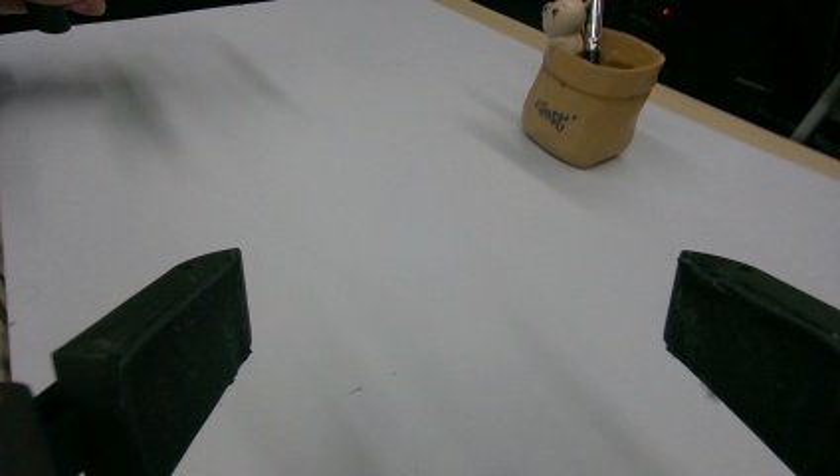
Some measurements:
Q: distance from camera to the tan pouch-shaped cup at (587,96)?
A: 28.7 centimeters
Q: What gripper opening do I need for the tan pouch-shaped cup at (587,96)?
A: 7.4 centimeters
